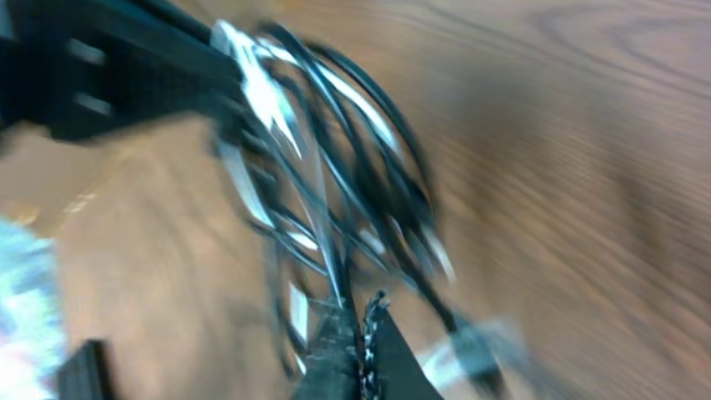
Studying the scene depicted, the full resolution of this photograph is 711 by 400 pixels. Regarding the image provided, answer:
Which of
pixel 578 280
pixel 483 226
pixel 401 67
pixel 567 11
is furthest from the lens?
pixel 401 67

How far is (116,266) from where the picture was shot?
57.0 centimetres

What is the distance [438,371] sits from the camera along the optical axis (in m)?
0.31

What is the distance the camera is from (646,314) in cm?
26.8

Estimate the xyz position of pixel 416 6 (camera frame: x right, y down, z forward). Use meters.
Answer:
(0.087, -0.276, 0.577)

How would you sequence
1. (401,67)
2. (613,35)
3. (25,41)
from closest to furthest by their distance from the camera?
(25,41), (613,35), (401,67)

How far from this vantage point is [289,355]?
0.37m

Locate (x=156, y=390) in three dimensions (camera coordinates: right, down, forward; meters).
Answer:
(-0.209, 0.200, 0.418)

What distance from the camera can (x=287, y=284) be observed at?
416mm

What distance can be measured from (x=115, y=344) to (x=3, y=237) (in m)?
0.42

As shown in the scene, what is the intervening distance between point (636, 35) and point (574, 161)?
153 mm

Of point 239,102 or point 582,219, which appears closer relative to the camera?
point 239,102

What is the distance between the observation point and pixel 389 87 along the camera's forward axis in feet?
1.67

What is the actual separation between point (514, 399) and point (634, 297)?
4.20 inches

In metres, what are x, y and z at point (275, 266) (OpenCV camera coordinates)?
(-0.086, 0.071, 0.436)

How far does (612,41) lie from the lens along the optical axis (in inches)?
15.59

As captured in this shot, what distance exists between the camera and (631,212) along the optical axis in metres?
0.31

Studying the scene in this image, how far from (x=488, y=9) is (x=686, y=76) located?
0.24 meters

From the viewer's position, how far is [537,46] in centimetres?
43.5

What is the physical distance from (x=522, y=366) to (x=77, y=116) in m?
0.30

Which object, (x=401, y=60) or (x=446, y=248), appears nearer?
(x=446, y=248)

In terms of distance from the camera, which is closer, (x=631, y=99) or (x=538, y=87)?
(x=631, y=99)

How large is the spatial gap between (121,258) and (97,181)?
0.819 feet
